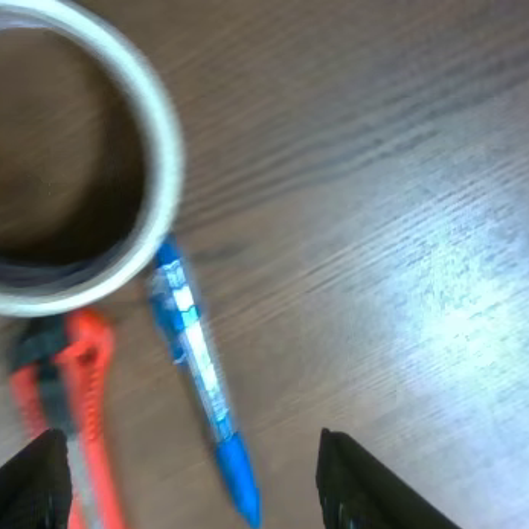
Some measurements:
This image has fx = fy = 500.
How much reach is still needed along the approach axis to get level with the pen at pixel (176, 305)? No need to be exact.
Roughly 9 centimeters ahead of the tips.
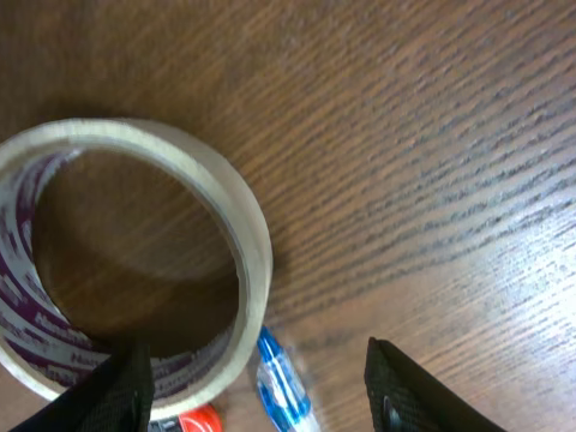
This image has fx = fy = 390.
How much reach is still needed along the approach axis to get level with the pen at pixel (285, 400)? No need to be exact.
Roughly 2 centimeters ahead of the tips.
